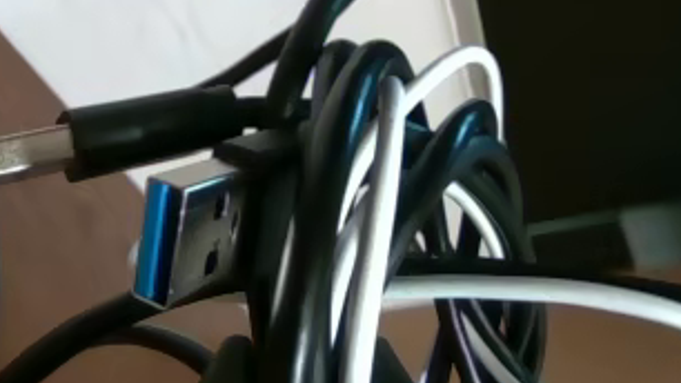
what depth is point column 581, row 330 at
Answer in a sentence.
Point column 581, row 330 lies at roughly 936mm from the camera.
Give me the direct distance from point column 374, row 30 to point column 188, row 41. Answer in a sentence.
The 3D distance between point column 374, row 30 and point column 188, row 41 comes to 157mm.
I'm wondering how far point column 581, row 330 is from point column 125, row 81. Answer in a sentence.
The real-world distance between point column 125, row 81 and point column 581, row 330 is approximately 639mm.
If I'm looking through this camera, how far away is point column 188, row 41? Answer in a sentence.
Point column 188, row 41 has a depth from the camera of 595mm.
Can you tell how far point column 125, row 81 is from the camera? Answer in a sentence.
The distance from the camera to point column 125, row 81 is 630mm.
